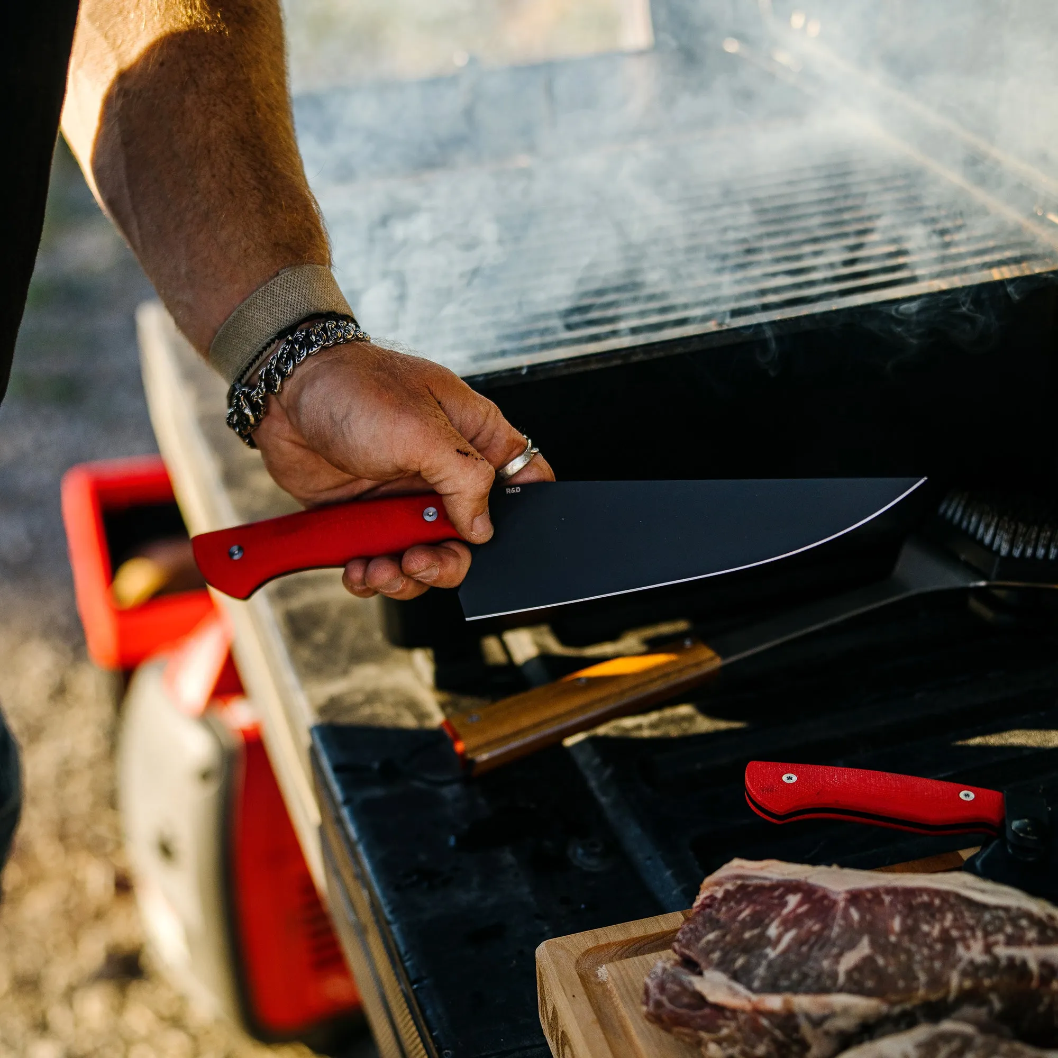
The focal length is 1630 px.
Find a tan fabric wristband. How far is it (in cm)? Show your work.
Position in the image: (274, 315)
Opposite edges: (209, 362), (332, 275)
Apparent span = √((332 - 209)² + (362 - 275)²) = 151 px
Actual span ≈ 6.7 cm
Depth = focal length × actual span / apparent span = 1630 × 6.7 / 151 = 72.3 cm
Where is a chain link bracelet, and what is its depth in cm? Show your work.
Position in the image: (282, 370)
Opposite edges: (226, 422), (346, 317)
Apparent span = √((346 - 226)² + (422 - 317)²) = 159 px
Actual span ≈ 7.0 cm
Depth = focal length × actual span / apparent span = 1630 × 7.0 / 159 = 71.8 cm
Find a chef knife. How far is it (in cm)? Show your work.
Position in the image: (568, 536)
Opposite edges: (198, 557), (922, 478)
Apparent span = √((922 - 198)² + (557 - 478)²) = 728 px
Actual span ≈ 31.2 cm
Depth = focal length × actual span / apparent span = 1630 × 31.2 / 728 = 69.9 cm
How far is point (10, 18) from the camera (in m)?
0.607
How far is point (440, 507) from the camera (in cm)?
69.9
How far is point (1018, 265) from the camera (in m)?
0.752
